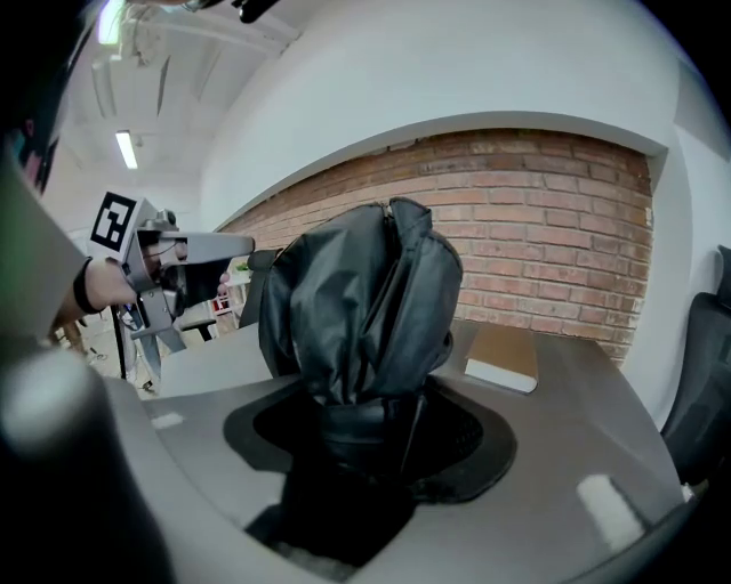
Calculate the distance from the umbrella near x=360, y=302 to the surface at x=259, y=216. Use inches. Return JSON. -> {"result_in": 64.9}
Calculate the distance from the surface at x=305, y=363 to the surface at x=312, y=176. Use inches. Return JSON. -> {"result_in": 41.3}
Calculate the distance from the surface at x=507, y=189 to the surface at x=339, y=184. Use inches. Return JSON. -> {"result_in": 27.4}
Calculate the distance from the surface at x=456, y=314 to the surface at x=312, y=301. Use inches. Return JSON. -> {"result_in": 24.7}
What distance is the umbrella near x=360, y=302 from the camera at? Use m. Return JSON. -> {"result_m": 0.079}
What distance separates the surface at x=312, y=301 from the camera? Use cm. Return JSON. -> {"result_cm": 7.9}
